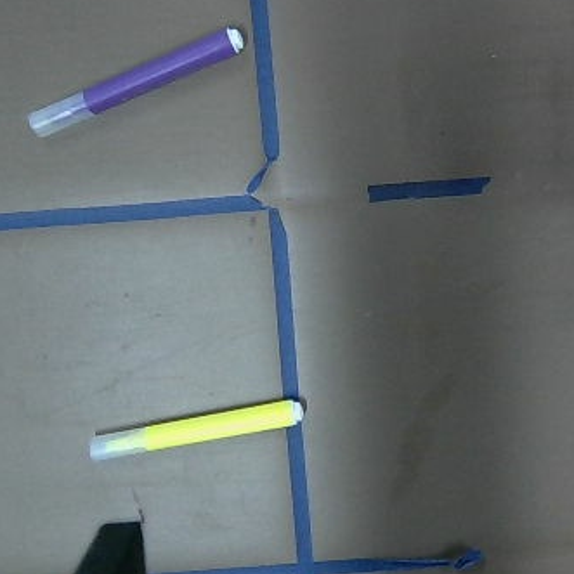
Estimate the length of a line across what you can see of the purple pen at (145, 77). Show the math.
True size ≈ 13.8 cm
Opposite edges: (30, 127), (243, 35)
Size in pixels = √((243 - 30)² + (127 - 35)²) = 232 px
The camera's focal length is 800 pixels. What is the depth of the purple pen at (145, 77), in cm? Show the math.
Depth = focal length · true size / size in pixels = 800 · 13.8 / 232 = 47.6 cm
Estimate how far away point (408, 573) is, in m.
0.518
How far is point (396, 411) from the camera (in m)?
0.503
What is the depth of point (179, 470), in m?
0.508
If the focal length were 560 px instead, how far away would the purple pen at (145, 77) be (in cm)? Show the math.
Depth = focal length · true size / size in pixels = 560 · 13.8 / 232 = 33.3 cm
